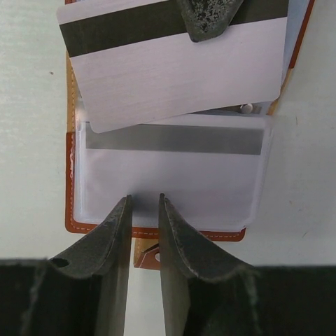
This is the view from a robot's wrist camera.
required lateral move for the whitish credit card at column 177, row 66 ... right
the whitish credit card at column 177, row 66 ahead of fingertips along the approach axis ... 3.0 centimeters
